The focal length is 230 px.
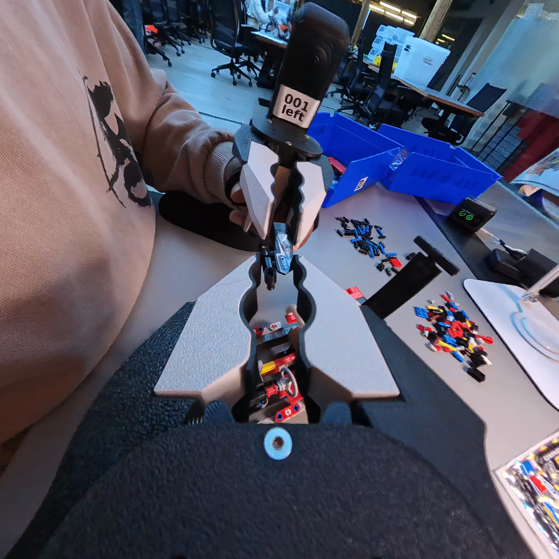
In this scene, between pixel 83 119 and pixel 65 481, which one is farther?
pixel 83 119

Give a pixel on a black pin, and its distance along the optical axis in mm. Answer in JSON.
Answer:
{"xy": [268, 270], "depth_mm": 139}

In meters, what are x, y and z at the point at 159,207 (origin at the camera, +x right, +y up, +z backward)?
(-0.180, 0.109, -0.353)

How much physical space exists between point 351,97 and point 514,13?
314.3 cm

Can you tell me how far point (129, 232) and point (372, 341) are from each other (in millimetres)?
268

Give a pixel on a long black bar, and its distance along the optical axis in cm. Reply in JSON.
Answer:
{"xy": [405, 281], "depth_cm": 20.6}

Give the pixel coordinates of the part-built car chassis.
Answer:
(278, 378)

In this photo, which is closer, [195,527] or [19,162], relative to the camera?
[195,527]

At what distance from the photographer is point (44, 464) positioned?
15.9 cm

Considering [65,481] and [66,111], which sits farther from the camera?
[66,111]

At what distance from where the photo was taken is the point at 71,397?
0.19 meters

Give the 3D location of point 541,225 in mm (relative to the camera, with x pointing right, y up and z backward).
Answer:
(3407, 698, -3048)

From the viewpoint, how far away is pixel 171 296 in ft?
0.87

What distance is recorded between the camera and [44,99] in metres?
0.15

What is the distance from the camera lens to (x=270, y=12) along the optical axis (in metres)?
3.08

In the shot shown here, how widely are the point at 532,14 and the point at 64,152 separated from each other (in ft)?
22.77

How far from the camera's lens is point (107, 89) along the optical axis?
23.7cm

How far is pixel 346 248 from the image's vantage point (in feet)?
1.35

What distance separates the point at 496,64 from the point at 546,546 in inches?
269.85

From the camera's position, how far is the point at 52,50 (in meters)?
0.16
